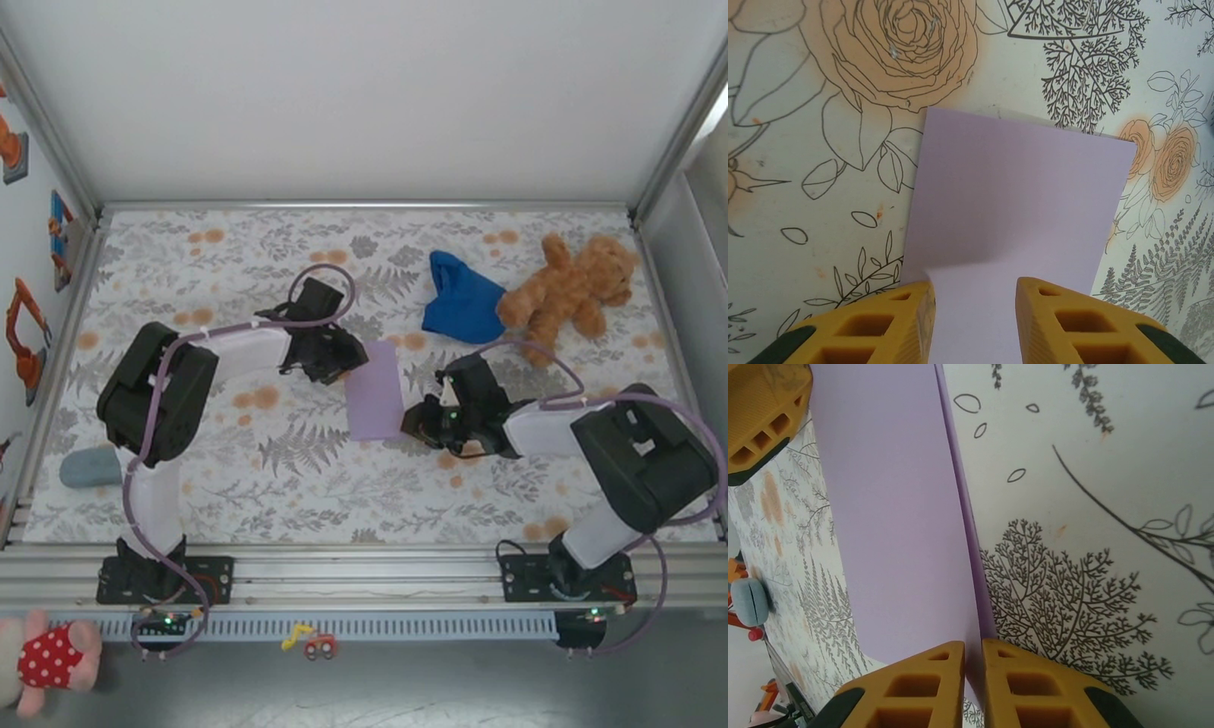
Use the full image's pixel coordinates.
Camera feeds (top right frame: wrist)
- the move, not forward, that aims the claw at the paper at pixel <1016, 205>? Reply in plain English.
- 1.5 cm to the right and 2.1 cm up in the end effector's frame.
- With 4 cm more along my pointing direction, would I still be short of the paper at pixel <1016, 205>? Yes or no?
- no
